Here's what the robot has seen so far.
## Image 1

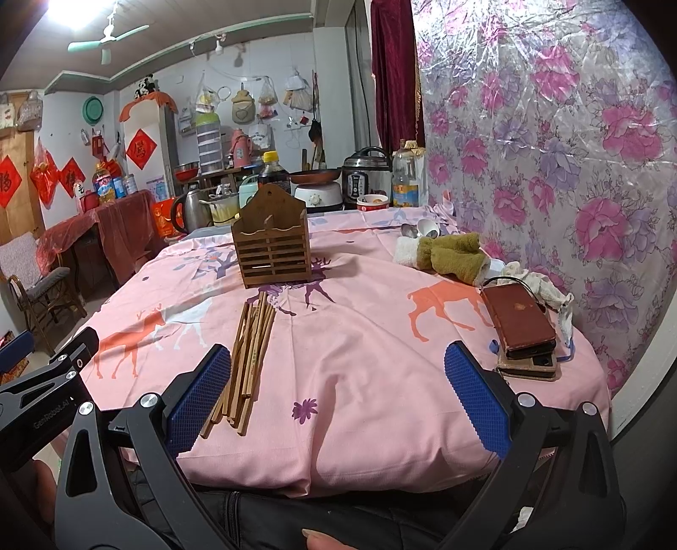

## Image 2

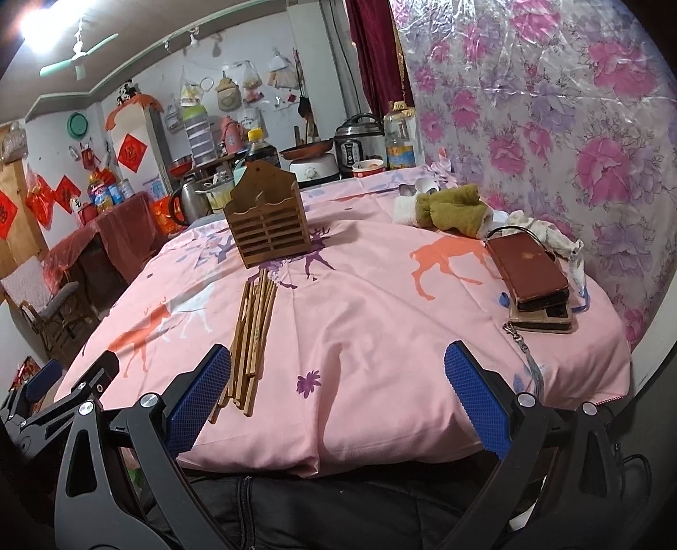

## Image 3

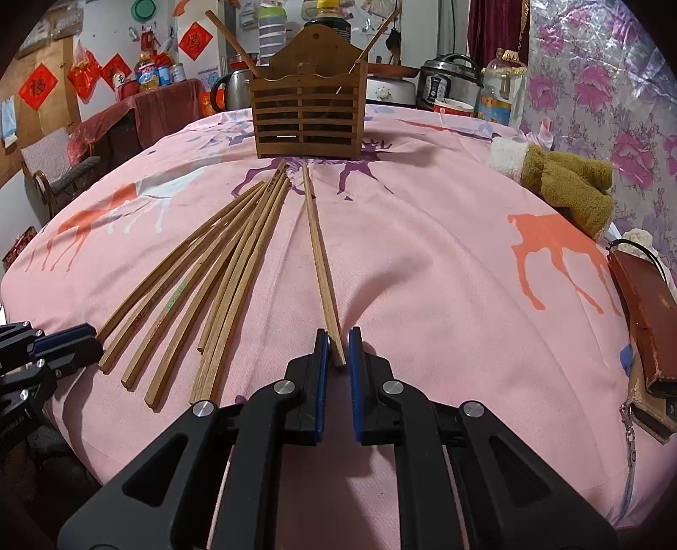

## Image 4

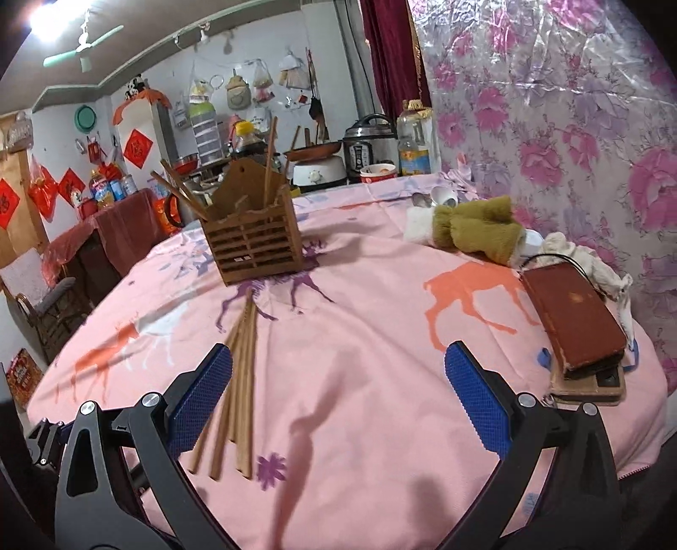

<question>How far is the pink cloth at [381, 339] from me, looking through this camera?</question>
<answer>about 25.2 centimeters</answer>
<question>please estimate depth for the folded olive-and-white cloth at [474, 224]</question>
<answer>about 32.0 centimeters</answer>
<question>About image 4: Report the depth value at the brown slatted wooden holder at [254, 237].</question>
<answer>about 39.1 centimeters</answer>
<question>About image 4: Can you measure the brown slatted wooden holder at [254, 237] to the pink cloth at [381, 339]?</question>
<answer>about 25.3 centimeters</answer>
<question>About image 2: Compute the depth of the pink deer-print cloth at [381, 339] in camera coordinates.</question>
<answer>about 28.4 centimeters</answer>
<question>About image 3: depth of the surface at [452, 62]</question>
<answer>about 69.3 centimeters</answer>
